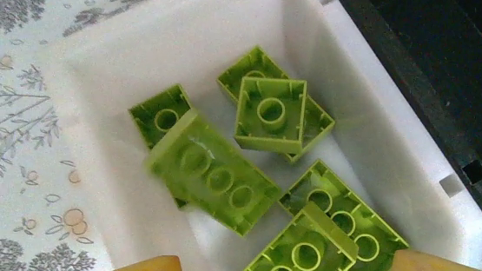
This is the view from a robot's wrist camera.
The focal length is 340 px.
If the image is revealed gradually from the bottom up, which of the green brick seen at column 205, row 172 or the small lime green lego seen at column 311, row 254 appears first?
the small lime green lego
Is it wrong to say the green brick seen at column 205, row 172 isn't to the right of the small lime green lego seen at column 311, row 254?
no
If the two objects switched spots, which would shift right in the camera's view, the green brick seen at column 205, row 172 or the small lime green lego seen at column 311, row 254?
the green brick
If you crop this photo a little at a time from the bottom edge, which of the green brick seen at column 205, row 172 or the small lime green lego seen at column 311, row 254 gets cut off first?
the small lime green lego
